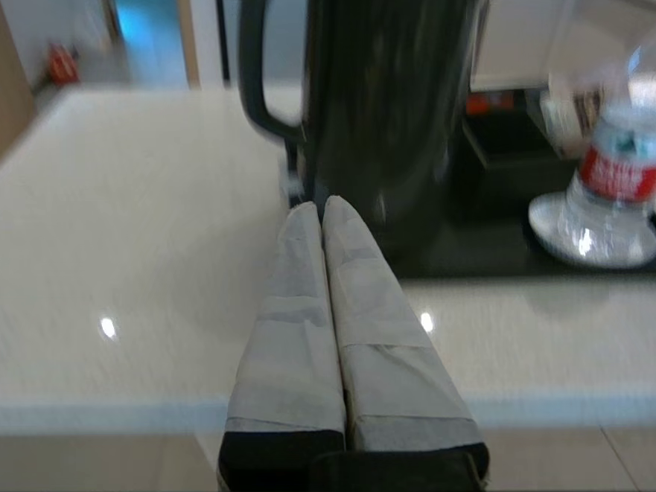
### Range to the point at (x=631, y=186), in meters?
0.409 meters.

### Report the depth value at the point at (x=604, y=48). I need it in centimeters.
161.6 centimeters.

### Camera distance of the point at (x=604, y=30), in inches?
63.4 inches.

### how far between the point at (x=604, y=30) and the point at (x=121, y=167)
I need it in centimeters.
164.5 centimeters.

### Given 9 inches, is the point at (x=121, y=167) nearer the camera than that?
No.

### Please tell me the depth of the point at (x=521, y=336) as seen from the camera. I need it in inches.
15.1 inches.

